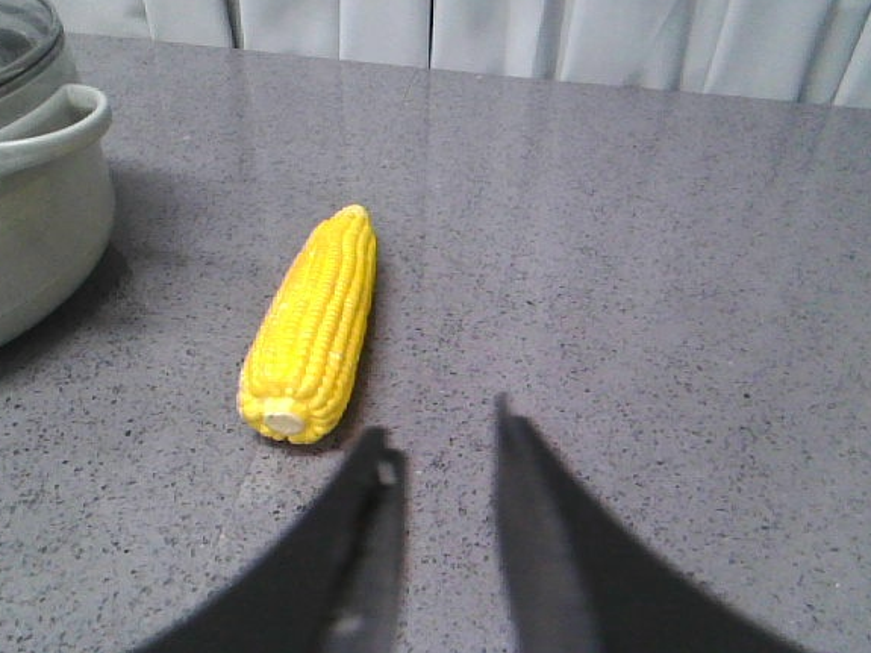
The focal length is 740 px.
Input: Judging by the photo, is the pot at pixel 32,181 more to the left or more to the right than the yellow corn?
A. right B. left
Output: B. left
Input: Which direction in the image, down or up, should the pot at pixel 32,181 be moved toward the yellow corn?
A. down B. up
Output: A. down
